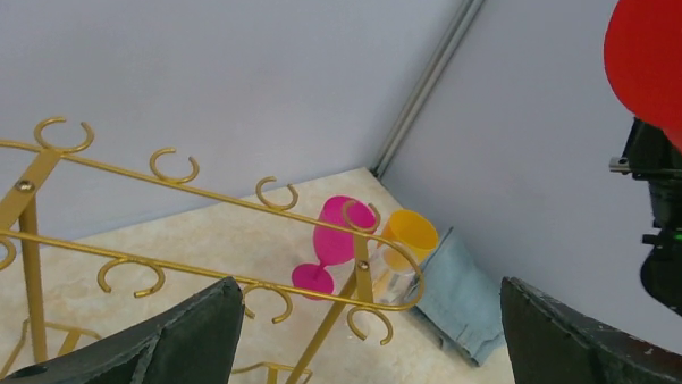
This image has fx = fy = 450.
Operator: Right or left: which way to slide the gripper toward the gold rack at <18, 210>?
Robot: Left
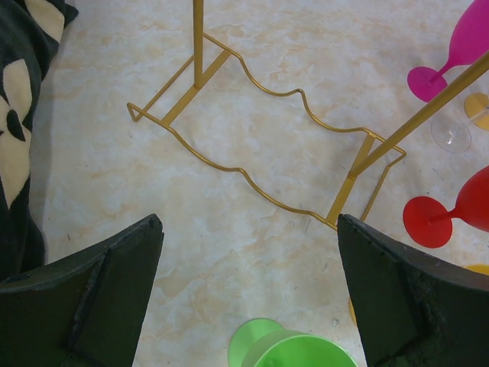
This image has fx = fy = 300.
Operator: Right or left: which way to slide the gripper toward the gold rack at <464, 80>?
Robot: Right
